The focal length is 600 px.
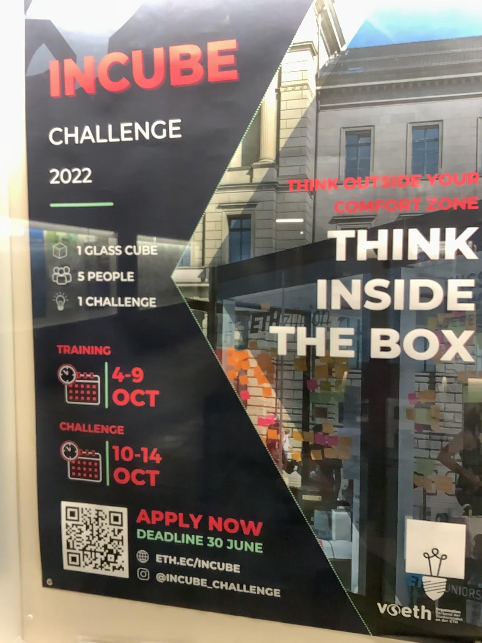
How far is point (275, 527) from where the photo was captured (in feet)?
3.53

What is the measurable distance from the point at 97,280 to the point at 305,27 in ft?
1.87

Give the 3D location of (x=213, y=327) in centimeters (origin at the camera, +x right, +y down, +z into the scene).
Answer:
(-5, 1, 107)

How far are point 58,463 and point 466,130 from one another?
949 mm

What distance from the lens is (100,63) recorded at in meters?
1.07

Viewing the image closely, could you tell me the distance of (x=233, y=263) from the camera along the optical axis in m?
1.04

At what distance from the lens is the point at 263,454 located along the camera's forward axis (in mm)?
1068

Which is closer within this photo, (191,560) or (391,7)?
(391,7)

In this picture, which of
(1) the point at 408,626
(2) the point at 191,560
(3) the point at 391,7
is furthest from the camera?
(2) the point at 191,560

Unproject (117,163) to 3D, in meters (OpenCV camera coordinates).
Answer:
(-0.23, -0.29, 1.09)

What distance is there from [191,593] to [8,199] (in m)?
0.83

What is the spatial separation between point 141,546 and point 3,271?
59cm

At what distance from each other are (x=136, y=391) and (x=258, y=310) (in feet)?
0.93

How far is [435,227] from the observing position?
3.15 feet

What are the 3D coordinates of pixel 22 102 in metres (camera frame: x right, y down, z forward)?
(-0.42, -0.42, 1.13)

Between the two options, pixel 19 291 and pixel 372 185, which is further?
pixel 19 291

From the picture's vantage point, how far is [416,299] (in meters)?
0.98

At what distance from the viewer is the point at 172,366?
1.10 meters

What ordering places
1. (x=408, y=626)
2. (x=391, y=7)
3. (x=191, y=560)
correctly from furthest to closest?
(x=191, y=560) → (x=408, y=626) → (x=391, y=7)

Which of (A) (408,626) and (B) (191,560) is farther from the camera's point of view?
(B) (191,560)

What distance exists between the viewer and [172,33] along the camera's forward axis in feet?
3.38

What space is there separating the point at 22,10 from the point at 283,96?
1.76 feet

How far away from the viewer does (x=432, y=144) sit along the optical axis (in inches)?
37.5
